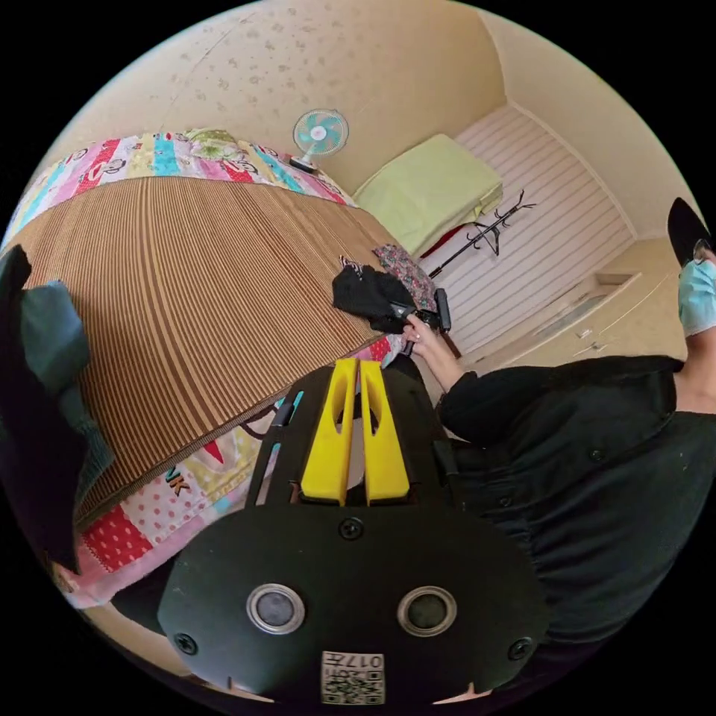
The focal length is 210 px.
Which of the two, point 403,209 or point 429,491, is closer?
point 429,491

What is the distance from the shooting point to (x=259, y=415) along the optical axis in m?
0.314

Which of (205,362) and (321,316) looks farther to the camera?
(321,316)

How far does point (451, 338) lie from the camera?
276.2 centimetres

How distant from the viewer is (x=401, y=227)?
1949 mm

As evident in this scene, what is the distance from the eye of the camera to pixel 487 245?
190.3cm

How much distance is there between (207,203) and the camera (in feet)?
1.412

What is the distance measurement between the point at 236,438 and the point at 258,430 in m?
0.039

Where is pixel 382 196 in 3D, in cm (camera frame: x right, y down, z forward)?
(23.8, -184.0, 186.0)

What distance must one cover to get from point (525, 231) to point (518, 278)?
1.841 feet

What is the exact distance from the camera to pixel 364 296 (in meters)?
0.593

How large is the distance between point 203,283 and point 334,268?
0.438 metres

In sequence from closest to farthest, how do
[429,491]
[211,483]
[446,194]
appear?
[429,491] → [211,483] → [446,194]

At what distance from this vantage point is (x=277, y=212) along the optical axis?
626 mm

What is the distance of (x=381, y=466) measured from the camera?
0.069 metres

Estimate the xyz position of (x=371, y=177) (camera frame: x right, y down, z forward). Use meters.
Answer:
(0.119, -2.104, 1.796)

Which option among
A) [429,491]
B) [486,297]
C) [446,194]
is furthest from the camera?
[486,297]

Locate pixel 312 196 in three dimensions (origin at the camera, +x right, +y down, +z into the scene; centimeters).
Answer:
(-25.2, -89.3, 88.9)

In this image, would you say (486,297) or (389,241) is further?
(486,297)

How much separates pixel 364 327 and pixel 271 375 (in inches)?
12.97

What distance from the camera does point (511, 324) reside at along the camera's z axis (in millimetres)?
2225

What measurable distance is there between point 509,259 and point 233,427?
278.0 centimetres

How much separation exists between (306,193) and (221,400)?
111.3 centimetres
